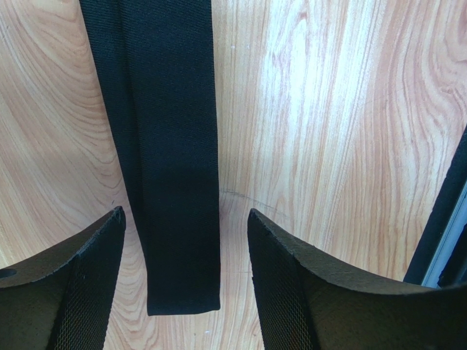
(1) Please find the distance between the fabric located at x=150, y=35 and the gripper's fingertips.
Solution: 0.080 m
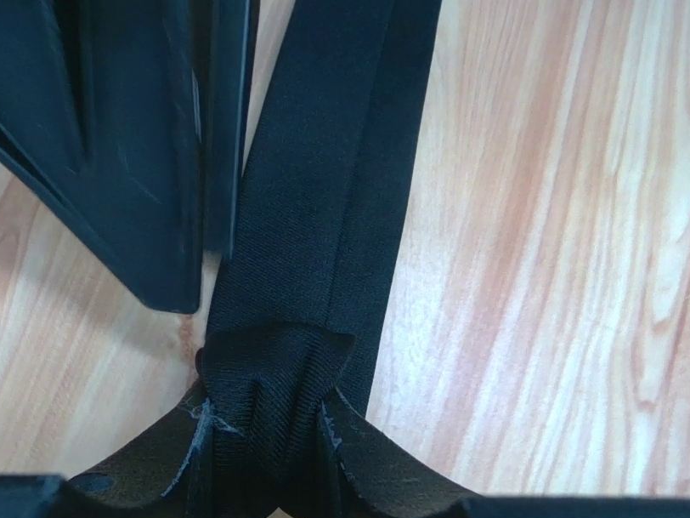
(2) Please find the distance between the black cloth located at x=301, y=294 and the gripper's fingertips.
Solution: 0.027 m
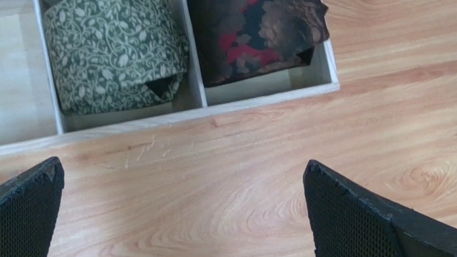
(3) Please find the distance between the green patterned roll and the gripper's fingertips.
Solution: 0.142 m
